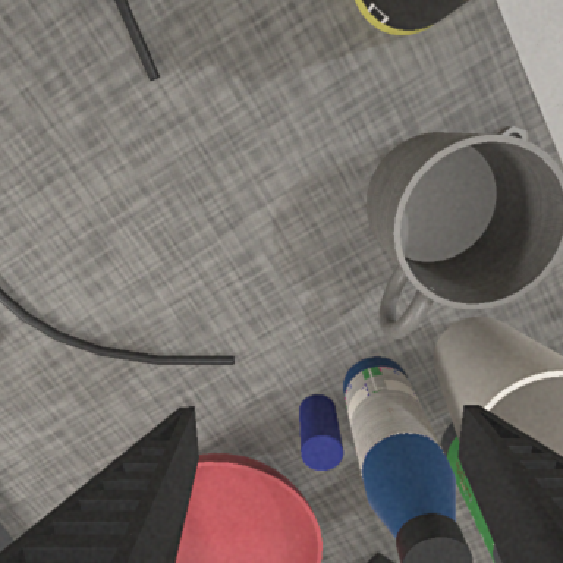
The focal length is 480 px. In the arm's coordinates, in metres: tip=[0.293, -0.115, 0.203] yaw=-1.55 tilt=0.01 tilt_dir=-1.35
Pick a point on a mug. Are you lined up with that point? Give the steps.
Mug: pixel (466, 222)
Spot straight below the gripper: (303, 261)
Gap right in the image: about 0.103 m
Gap up in the image: about 0.026 m
Image right, in the arm's axes = (cos(yaw), sin(yaw)) = (cos(-1.55), sin(-1.55)) = (0.021, -1.000)
Image up, in the arm's axes = (-sin(yaw), cos(yaw)) = (1.000, 0.021)
Move = gap right * image right + gap up * image up = 0.103 * (0.021, -1.000) + 0.026 * (1.000, 0.021) = (0.028, -0.102) m
Goal = tip + move = (0.293, -0.115) + (0.028, -0.102) = (0.321, -0.217) m
Distance to move = sqrt(0.028^2 + (-0.102)^2) = 0.106 m
Lined up (within 0.02 m)? 0.106 >= 0.02, so no
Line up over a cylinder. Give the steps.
Cylinder: pixel (320, 433)
Spot straight below the gripper: (303, 261)
Gap right in the image: about 0.008 m
Gap up in the image: about -0.098 m
Image right, in the arm's axes = (cos(yaw), sin(yaw)) = (cos(-1.55), sin(-1.55)) = (0.021, -1.000)
Image up, in the arm's axes = (-sin(yaw), cos(yaw)) = (1.000, 0.021)
Move = gap right * image right + gap up * image up = 0.008 * (0.021, -1.000) + (-0.098) * (1.000, 0.021) = (-0.098, -0.010) m
Goal = tip + move = (0.293, -0.115) + (-0.098, -0.010) = (0.195, -0.125) m
Distance to move = sqrt((-0.098)^2 + (-0.010)^2) = 0.099 m
Lined up to begin with (within 0.02 m)? 0.099 >= 0.02, so no
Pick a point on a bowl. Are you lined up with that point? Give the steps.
Bowl: pixel (247, 515)
Spot straight below the gripper: (303, 261)
Gap right in the image: about -0.045 m
Gap up in the image: about -0.204 m
Image right, in the arm's axes = (cos(yaw), sin(yaw)) = (cos(-1.55), sin(-1.55)) = (0.021, -1.000)
Image up, in the arm's axes = (-sin(yaw), cos(yaw)) = (1.000, 0.021)
Move = gap right * image right + gap up * image up = -0.045 * (0.021, -1.000) + (-0.204) * (1.000, 0.021) = (-0.205, 0.041) m
Goal = tip + move = (0.293, -0.115) + (-0.205, 0.041) = (0.088, -0.074) m
Distance to move = sqrt((-0.205)^2 + 0.041^2) = 0.209 m
Lined up (within 0.02 m)? 0.209 >= 0.02, so no
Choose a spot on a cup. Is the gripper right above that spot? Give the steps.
Cup: pixel (537, 408)
Spot straight below the gripper: (303, 261)
Gap right in the image: about 0.146 m
Gap up in the image: about -0.087 m
Image right, in the arm's axes = (cos(yaw), sin(yaw)) = (cos(-1.55), sin(-1.55)) = (0.021, -1.000)
Image up, in the arm's axes = (-sin(yaw), cos(yaw)) = (1.000, 0.021)
Move = gap right * image right + gap up * image up = 0.146 * (0.021, -1.000) + (-0.087) * (1.000, 0.021) = (-0.084, -0.148) m
Goal = tip + move = (0.293, -0.115) + (-0.084, -0.148) = (0.209, -0.263) m
Distance to move = sqrt((-0.084)^2 + (-0.148)^2) = 0.170 m
Lined up (within 0.02 m)? 0.170 >= 0.02, so no
